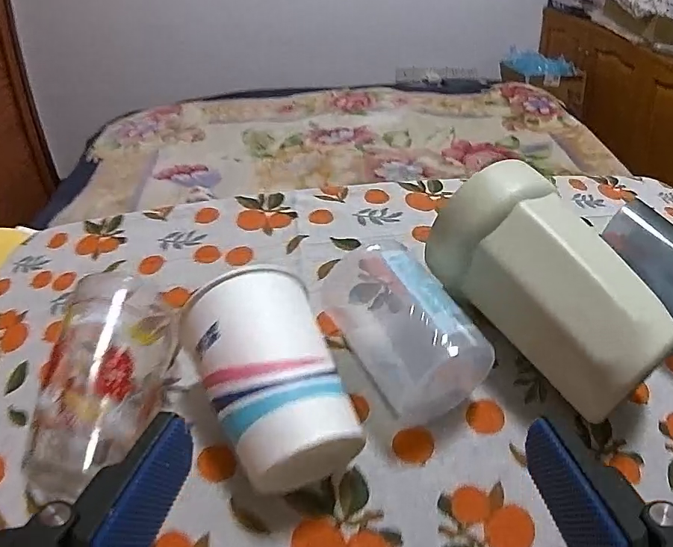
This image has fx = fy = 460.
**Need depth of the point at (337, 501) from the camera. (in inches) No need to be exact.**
7 inches

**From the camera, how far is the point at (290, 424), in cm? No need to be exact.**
16 centimeters

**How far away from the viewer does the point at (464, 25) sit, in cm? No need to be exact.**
192 centimeters

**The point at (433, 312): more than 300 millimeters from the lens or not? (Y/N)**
N

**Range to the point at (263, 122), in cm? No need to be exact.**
115 centimeters

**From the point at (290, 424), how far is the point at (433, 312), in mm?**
81 millimeters

